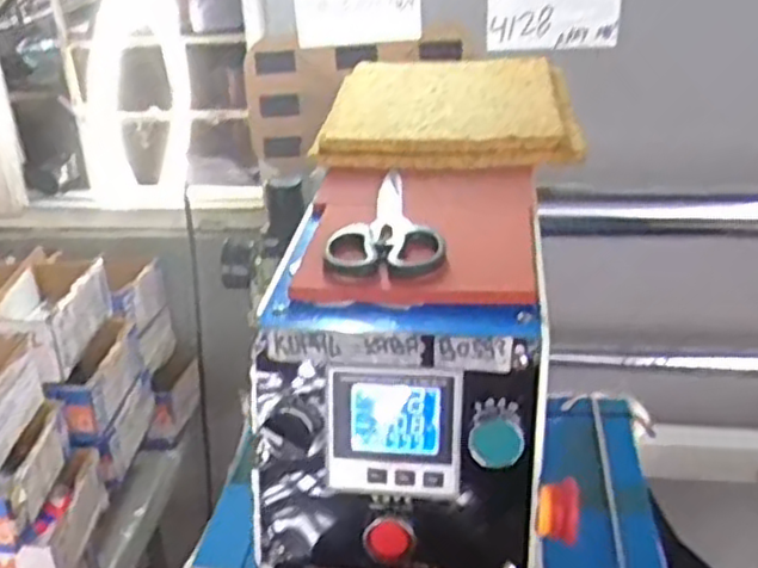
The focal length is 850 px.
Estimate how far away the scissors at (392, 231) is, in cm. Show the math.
Edges: (323, 250), (446, 250)
Physical size parallel to the image plane ≈ 7.8 cm
Size in pixels = 446 - 323 = 123 px
Distance = focal length · physical size / size in pixels = 850 · 7.8 / 123 = 53.9 cm
